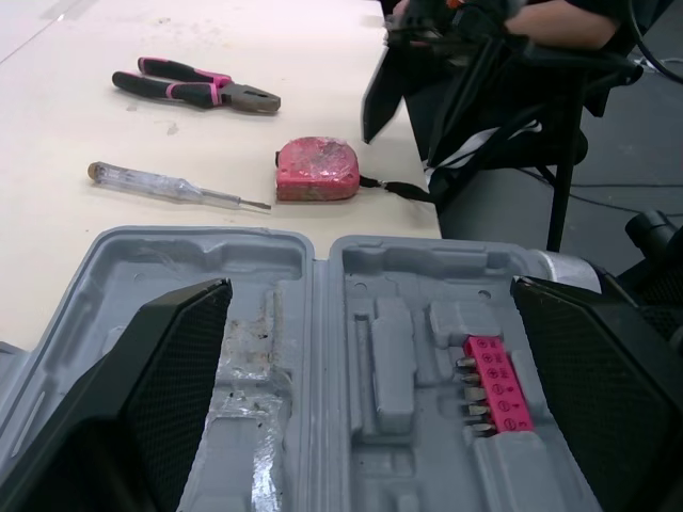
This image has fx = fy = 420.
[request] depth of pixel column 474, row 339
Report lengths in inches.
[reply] approx. 7.9 inches
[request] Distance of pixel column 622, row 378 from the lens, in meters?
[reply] approx. 0.064 meters
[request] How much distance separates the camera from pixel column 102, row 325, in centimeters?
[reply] approx. 19.8 centimeters
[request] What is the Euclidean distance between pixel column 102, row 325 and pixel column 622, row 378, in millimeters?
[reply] approx. 205 millimeters
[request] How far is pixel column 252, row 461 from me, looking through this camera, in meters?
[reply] approx. 0.162 meters
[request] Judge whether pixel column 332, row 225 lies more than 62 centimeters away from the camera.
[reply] no
